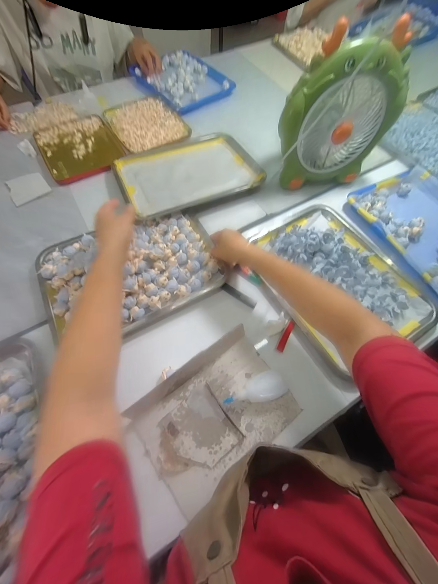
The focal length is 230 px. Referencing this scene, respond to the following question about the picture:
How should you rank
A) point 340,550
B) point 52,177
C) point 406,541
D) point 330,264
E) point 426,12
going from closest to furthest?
point 406,541 → point 340,550 → point 330,264 → point 52,177 → point 426,12

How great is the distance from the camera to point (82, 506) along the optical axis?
0.593 feet

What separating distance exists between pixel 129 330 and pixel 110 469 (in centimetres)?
25.2

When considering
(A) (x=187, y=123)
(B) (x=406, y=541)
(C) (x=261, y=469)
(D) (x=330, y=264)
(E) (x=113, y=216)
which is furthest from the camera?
(A) (x=187, y=123)

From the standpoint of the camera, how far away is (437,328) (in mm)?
450

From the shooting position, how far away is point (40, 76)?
0.81 metres

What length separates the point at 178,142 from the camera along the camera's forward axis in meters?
0.69

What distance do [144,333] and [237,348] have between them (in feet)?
0.60

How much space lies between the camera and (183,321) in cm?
46.8

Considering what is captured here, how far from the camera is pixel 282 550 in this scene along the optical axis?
20.2cm

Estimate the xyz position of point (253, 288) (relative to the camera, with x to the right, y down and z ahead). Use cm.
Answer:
(7.3, -0.7, 48.5)

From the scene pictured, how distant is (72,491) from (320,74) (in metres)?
0.66

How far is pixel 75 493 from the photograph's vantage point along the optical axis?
0.608ft

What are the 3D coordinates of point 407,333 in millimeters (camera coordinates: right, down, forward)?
(354, 78, 434)

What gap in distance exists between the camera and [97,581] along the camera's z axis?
15.1 cm

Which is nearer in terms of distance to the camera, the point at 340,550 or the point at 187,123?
the point at 340,550

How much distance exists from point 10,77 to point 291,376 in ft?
4.29

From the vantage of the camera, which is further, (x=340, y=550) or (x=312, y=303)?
(x=312, y=303)

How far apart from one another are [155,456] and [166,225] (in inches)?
17.52

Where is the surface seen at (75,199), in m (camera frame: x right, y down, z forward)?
(-0.365, -0.234, 0.588)

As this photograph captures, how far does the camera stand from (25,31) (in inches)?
28.72

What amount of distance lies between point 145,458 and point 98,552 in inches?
7.93

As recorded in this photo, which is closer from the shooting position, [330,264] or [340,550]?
[340,550]
